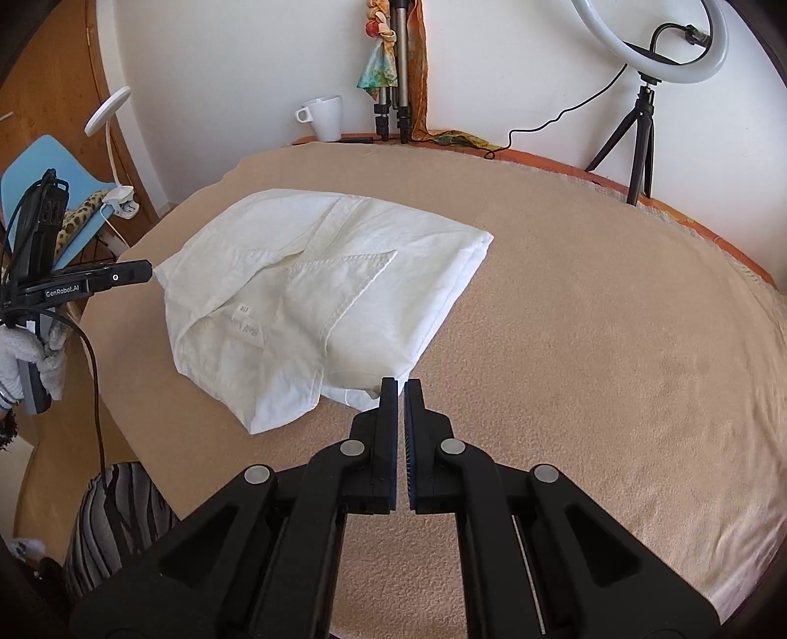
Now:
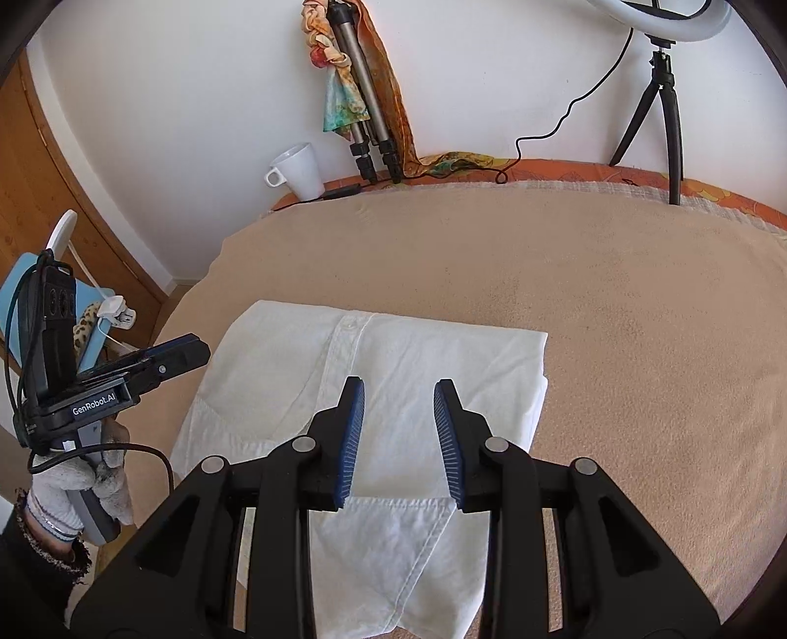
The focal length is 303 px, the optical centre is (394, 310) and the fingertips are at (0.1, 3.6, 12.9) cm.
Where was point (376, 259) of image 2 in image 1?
[377, 181]
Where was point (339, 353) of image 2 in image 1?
[341, 208]
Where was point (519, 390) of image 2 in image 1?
[462, 240]
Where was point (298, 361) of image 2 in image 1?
[307, 211]
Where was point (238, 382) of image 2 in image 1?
[249, 220]
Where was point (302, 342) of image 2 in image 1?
[313, 201]
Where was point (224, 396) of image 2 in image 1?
[234, 228]
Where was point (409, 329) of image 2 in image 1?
[393, 205]
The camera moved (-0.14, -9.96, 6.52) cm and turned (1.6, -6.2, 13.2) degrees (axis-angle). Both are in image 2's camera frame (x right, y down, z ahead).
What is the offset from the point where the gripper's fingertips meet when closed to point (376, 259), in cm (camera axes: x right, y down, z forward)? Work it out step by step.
In image 1: (377, 181)
Lens distortion: too large to triangulate
Depth by eye ≈ 32.0 cm
Right of the camera = (x − centre x) × depth ÷ focal length = (376 − 394) × 32.0 ÷ 303 = -1.9 cm
Down from the camera = (y − centre y) × depth ÷ focal length = (259 − 310) × 32.0 ÷ 303 = -5.4 cm
Offset = (right, down, depth) − fingertips = (-1.9, -5.4, 32.0) − (0.1, 3.6, 12.9) = (-2.0, -9.0, 19.1) cm
Is that point where the fingertips would close? no
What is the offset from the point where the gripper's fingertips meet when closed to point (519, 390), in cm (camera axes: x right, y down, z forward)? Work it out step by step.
In image 1: (462, 240)
Lens distortion: too large to triangulate
Depth by eye ≈ 17.5 cm
Right of the camera ≈ 7.9 cm
Down from the camera ≈ 5.1 cm
Offset = (right, down, depth) − fingertips = (7.9, 5.1, 17.5) − (0.1, 3.6, 12.9) = (7.8, 1.5, 4.6) cm
Is that point where the fingertips would close? no
